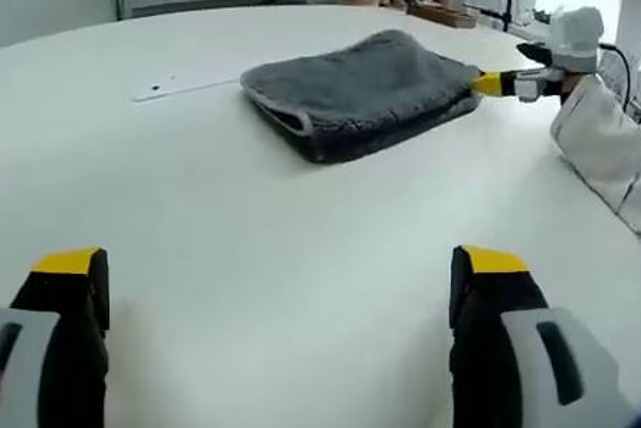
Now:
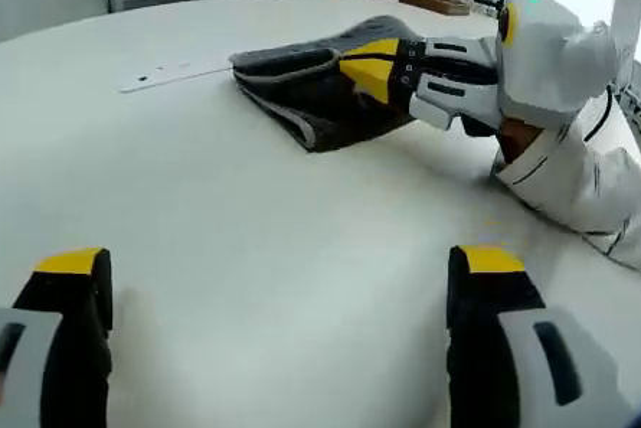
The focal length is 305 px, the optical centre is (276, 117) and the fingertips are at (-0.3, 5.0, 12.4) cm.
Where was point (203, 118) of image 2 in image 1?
[210, 128]
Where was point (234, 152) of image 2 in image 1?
[242, 162]
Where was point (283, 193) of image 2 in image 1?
[290, 203]
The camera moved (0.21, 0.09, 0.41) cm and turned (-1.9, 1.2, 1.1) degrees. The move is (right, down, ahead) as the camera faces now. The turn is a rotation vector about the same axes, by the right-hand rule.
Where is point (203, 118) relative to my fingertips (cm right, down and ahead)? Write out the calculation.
Match in image 1: (210, 128)
Lens distortion: small
With the camera's turn undone = (210, 128) rotated by (1.9, -1.2, -1.1) degrees = (203, 119)
Shift in y = 119 − 118 = 1 px, too small to triangulate
Depth ≈ 26.8 cm
Right of the camera = (x − centre x) × depth / focal length = (203 − 276) × 26.8 / 305 = -6.4 cm
Down from the camera = (y − centre y) × depth / focal length = (118 − 117) × 26.8 / 305 = 0.1 cm
From the fingertips = (right, down, depth) − fingertips = (-6.4, 0.1, 26.8) − (-0.3, 5.0, 12.4) = (-6.1, -4.9, 14.4) cm
If I closed now, would that point be between the fingertips? no
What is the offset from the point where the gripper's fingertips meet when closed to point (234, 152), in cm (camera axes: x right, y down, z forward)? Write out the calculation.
Match in image 1: (242, 162)
Lens distortion: small
With the camera's turn undone = (242, 162) rotated by (1.9, -1.2, -1.1) degrees = (236, 153)
Shift in x = 236 − 234 = 2 px, too small to triangulate
Depth ≈ 22.7 cm
Right of the camera = (x − centre x) × depth / focal length = (234 − 276) × 22.7 / 305 = -3.1 cm
Down from the camera = (y − centre y) × depth / focal length = (152 − 117) × 22.7 / 305 = 2.6 cm
From the fingertips = (right, down, depth) − fingertips = (-3.1, 2.6, 22.7) − (-0.3, 5.0, 12.4) = (-2.8, -2.4, 10.3) cm
If I closed now, would that point be between the fingertips? no
